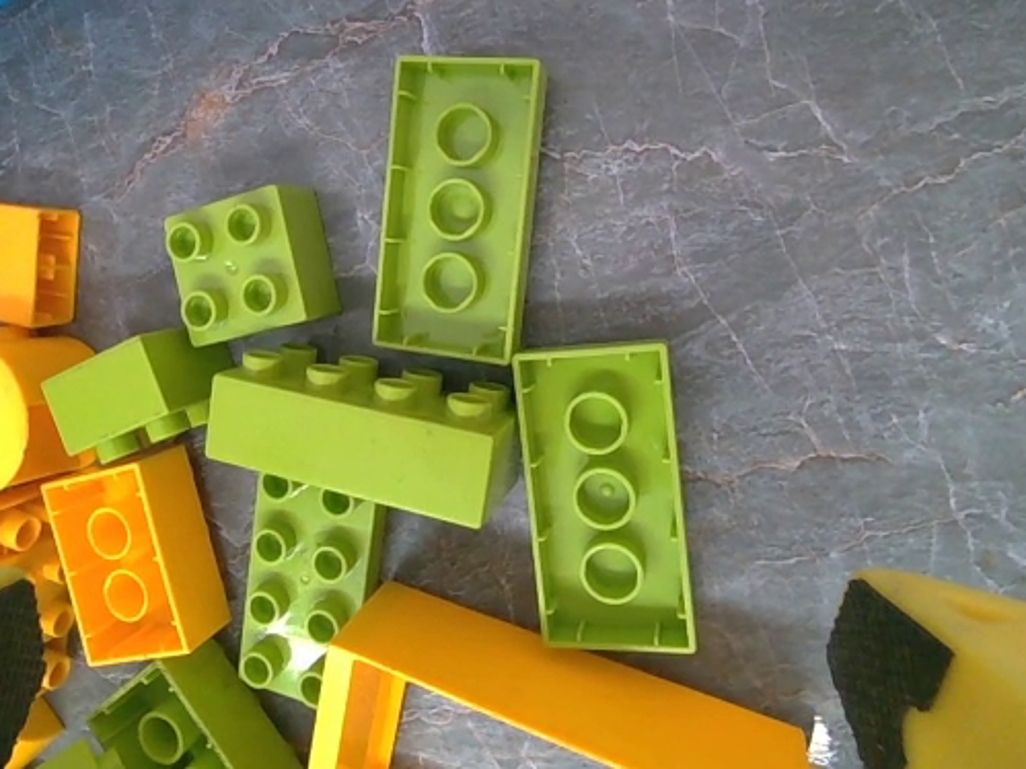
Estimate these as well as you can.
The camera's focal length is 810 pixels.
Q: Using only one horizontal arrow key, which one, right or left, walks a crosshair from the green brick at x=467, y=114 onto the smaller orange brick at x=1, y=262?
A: Left.
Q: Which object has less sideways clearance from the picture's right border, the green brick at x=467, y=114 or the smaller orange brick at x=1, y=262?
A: The green brick.
